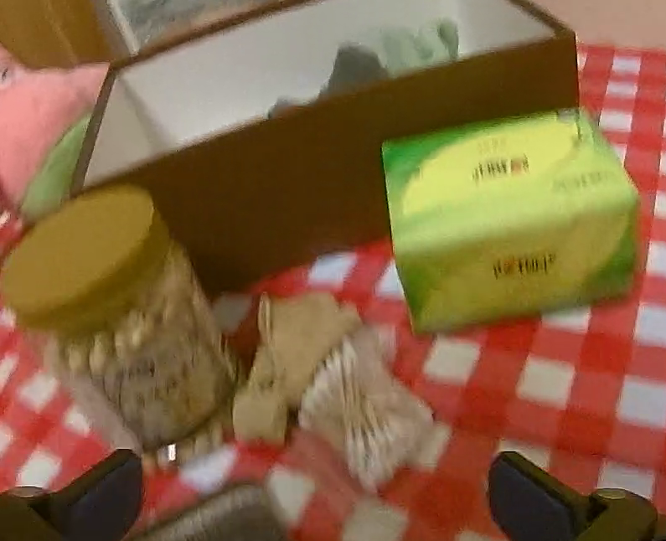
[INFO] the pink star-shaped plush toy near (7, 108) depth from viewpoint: 528 millimeters.
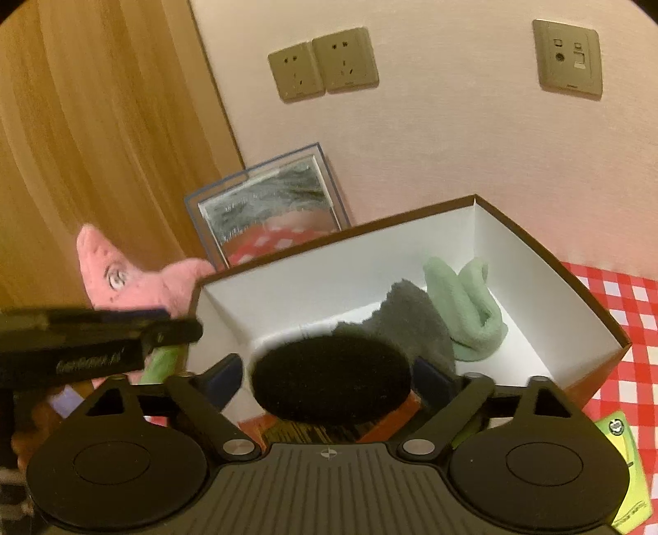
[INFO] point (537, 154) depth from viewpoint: 298 millimeters.
